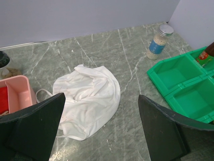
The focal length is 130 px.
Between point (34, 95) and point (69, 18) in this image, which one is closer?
point (34, 95)

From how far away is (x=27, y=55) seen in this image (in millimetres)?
552

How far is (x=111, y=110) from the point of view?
45.0cm

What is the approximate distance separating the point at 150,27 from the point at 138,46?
0.632ft

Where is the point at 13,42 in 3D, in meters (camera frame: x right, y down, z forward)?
(-0.407, -0.172, 0.568)

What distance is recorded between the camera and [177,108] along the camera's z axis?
1.455ft

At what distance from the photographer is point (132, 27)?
0.73m

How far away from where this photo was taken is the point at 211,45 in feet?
1.73

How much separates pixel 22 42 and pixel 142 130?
620 millimetres

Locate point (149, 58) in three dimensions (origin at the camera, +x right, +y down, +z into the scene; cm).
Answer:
(20.1, -10.8, 61.1)

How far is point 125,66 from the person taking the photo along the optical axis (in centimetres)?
57.3

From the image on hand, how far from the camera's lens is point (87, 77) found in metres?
0.51

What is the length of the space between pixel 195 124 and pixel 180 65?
0.58 metres

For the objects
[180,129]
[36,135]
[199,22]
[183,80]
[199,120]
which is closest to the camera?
[180,129]

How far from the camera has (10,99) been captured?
384 millimetres

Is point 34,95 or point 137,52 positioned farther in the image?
point 137,52

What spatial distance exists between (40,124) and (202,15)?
82.6 cm
